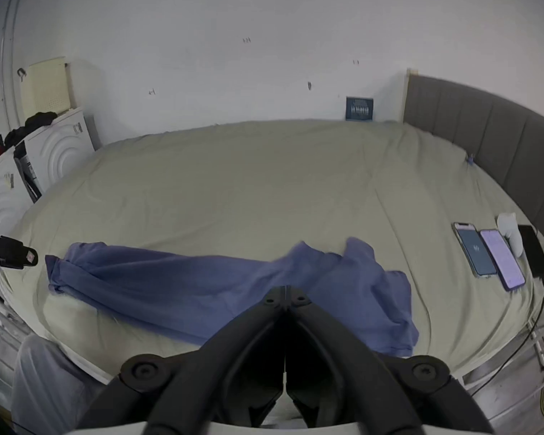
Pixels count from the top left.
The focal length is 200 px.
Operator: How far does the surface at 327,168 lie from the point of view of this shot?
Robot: 54.7 cm
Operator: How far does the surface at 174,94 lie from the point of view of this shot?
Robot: 102.1 cm
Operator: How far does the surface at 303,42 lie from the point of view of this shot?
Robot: 82.4 cm
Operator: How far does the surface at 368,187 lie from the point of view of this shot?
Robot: 46.1 cm
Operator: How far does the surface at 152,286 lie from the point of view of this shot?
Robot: 27.0 cm
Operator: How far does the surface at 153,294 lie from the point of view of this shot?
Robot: 26.2 cm
